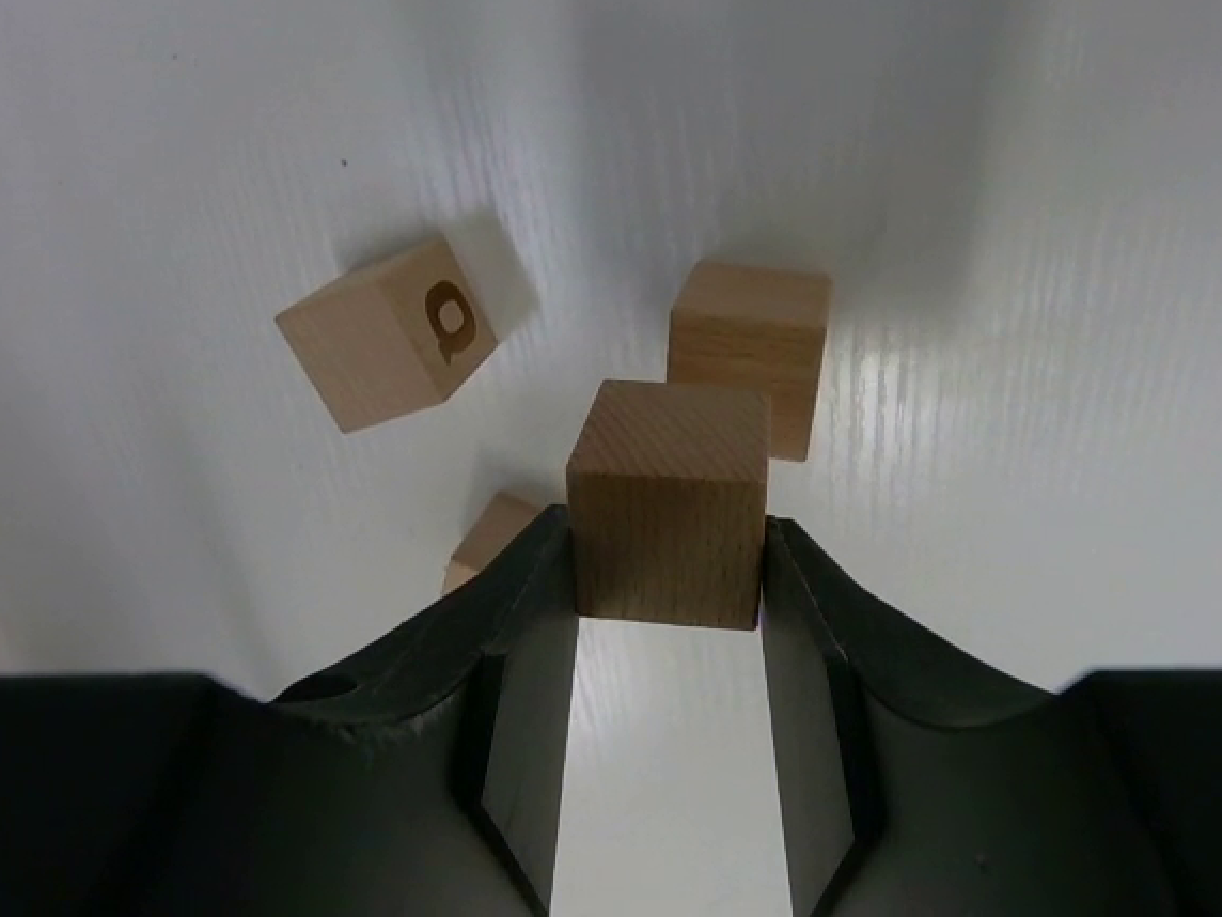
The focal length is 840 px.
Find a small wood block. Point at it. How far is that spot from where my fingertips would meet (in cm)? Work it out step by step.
Where the fingertips would meet: at (664, 536), depth ≈ 14.9 cm
Small wood block: at (387, 340), depth ≈ 17.4 cm
Forward = object depth − fingertip depth = 17.4 − 14.9 = 2.5 cm
Right of the fingertips ≈ -5.8 cm
Down from the fingertips ≈ -3.7 cm
Distance = √(forward² + right² + down²) = √(2.5² + (-5.8)² + (-3.7)²) = 7.3 cm
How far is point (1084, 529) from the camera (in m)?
0.195
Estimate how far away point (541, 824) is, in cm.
10.5
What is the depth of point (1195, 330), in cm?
16.9
